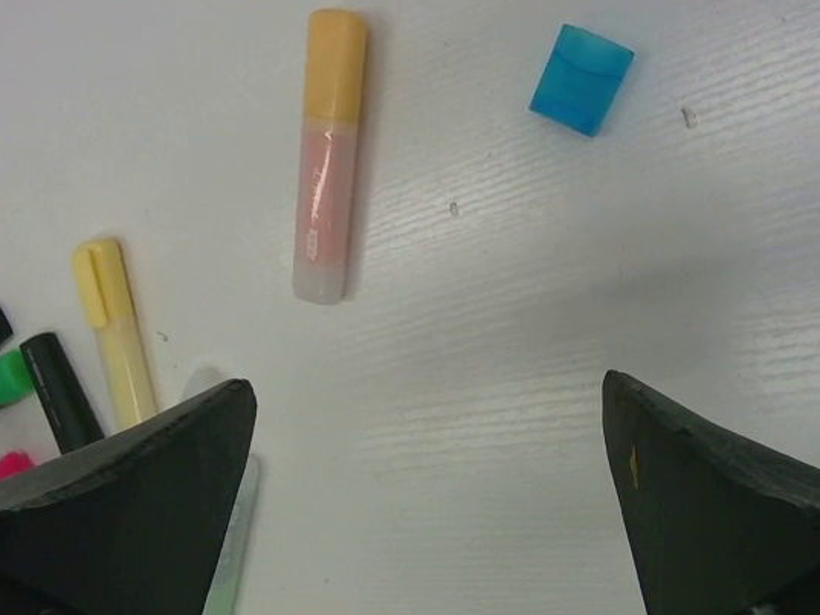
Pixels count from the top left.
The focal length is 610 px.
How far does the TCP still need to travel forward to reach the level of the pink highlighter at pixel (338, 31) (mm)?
About 145 millimetres.
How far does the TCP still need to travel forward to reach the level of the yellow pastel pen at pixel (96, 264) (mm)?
About 133 millimetres.
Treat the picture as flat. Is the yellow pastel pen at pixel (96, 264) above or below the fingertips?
In the picture, the yellow pastel pen at pixel (96, 264) is above the fingertips.
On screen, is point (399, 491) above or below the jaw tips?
In the picture, point (399, 491) is below the jaw tips.
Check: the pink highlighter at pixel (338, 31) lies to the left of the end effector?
yes
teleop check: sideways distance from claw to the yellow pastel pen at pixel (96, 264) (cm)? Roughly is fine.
17 centimetres left to line up with the yellow pastel pen at pixel (96, 264).
